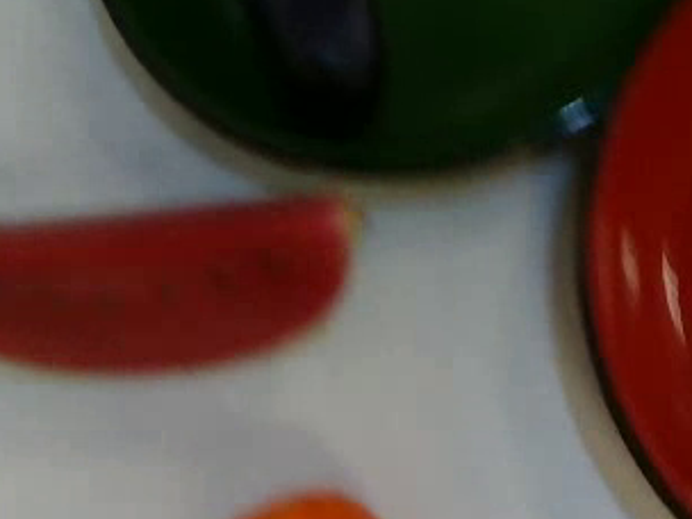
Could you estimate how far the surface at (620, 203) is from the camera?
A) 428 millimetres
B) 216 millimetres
A
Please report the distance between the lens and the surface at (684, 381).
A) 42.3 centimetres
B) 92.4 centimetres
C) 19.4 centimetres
A
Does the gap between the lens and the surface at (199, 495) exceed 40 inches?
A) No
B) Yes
A
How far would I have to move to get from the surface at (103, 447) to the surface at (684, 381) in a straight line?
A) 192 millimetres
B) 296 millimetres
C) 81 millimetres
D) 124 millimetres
A
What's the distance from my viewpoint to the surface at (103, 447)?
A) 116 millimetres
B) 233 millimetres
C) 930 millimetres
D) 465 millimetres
D
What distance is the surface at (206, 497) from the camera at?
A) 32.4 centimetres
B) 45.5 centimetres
B
